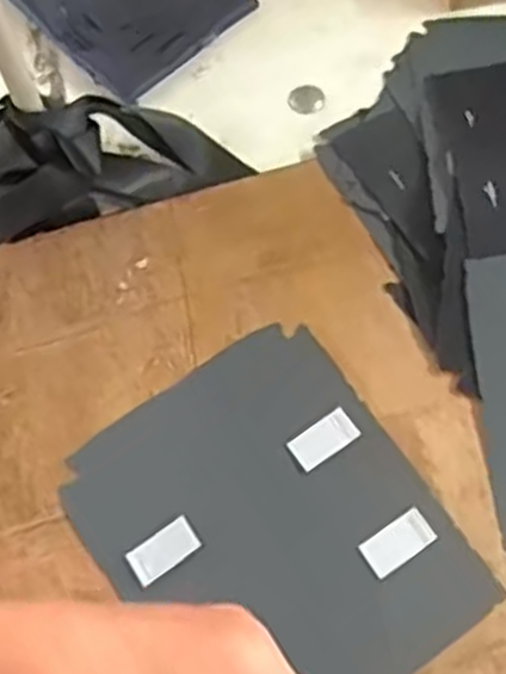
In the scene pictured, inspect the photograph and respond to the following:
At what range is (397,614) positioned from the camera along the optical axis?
468 mm

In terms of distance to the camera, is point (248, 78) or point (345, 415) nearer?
point (345, 415)

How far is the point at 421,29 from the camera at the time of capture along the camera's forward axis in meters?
0.631

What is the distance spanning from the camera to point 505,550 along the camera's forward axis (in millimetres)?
477

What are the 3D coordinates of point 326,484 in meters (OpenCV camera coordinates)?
(0.040, 0.081, 0.495)

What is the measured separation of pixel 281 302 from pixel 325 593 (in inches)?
6.69

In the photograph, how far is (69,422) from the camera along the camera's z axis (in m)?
0.524

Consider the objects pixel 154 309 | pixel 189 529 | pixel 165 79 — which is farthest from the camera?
pixel 165 79

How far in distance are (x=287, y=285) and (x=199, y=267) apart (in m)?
0.056

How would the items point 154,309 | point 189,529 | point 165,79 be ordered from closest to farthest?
point 189,529
point 154,309
point 165,79

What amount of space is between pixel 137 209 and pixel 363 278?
156 millimetres

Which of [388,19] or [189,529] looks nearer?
[189,529]

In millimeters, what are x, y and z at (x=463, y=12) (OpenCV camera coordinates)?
(155, -238, 629)

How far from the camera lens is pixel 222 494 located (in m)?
0.498

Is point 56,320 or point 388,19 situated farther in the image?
point 388,19

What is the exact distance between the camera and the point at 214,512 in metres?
0.495

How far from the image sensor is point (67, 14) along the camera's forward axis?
0.645 m

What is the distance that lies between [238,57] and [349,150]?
4.80 inches

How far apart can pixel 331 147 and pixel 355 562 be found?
0.267 m

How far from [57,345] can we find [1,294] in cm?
5.5

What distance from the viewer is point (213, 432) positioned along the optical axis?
0.512m

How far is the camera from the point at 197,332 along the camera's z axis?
1.764 ft

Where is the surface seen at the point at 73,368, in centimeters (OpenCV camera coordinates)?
(-10.7, 1.8, 53.8)
